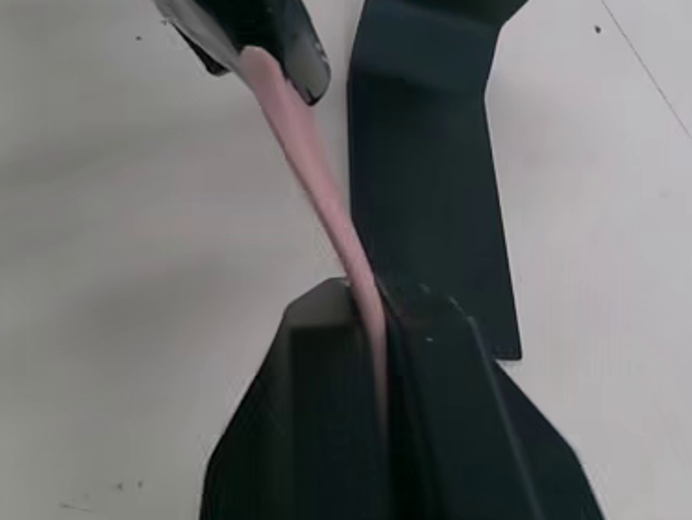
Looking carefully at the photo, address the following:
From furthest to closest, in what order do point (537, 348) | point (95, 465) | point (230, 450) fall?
point (537, 348), point (95, 465), point (230, 450)

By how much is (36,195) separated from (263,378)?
118mm

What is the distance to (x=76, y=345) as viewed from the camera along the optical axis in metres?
0.160

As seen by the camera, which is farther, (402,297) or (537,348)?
(537,348)

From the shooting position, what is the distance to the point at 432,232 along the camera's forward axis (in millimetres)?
217

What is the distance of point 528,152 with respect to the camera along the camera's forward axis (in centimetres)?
25.1

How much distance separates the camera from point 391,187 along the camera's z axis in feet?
0.710

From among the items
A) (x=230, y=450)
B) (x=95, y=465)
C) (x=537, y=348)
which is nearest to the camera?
(x=230, y=450)

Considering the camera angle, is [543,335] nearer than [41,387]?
No

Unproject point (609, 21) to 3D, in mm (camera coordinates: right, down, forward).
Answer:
(107, -97, 300)

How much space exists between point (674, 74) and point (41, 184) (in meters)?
0.254

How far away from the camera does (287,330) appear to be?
7.7 centimetres

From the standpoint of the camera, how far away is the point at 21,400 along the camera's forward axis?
0.151 metres

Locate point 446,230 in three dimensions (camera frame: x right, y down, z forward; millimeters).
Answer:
(30, -9, 219)

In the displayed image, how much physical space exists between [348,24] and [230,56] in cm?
16.3

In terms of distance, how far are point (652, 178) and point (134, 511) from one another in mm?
213

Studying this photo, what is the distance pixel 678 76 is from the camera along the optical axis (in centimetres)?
30.5

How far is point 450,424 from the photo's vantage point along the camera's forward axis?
6.6 cm

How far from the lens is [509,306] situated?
219mm

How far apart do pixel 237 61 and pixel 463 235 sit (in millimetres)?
148

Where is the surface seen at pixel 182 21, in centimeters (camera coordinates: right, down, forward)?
(-2.0, -2.8, 8.4)

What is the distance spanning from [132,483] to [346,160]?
4.25 inches
